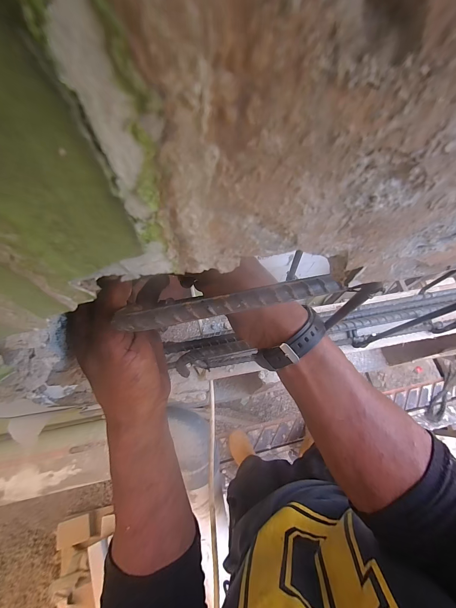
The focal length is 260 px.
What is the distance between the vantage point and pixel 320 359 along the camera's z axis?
20.9 centimetres

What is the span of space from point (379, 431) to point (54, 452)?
0.555 m

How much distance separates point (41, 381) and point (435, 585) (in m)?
0.293

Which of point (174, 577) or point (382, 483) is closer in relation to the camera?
point (382, 483)

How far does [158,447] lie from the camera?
212mm

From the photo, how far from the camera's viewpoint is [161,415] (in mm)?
217

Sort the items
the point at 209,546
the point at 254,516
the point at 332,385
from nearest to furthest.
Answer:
the point at 332,385
the point at 254,516
the point at 209,546

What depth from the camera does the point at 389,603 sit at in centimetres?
18.5

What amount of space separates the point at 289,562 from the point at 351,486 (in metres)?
0.132

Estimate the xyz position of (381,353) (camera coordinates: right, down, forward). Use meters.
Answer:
(0.444, 0.142, 0.743)

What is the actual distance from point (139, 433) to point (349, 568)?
233mm

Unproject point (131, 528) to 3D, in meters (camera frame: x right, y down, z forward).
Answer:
(-0.077, 0.179, 0.205)

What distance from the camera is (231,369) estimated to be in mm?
456

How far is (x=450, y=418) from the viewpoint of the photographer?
1399 mm

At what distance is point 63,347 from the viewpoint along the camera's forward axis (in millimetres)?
195

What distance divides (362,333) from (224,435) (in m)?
1.019

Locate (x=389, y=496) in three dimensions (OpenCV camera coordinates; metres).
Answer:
(0.129, 0.153, 0.205)

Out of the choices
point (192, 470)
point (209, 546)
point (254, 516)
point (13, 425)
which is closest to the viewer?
point (13, 425)

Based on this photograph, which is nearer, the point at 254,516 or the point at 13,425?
the point at 13,425

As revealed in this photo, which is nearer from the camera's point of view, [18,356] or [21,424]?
[18,356]

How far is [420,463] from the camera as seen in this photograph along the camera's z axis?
0.658 ft

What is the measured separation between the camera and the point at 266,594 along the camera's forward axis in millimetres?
232

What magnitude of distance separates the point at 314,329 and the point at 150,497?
0.628ft
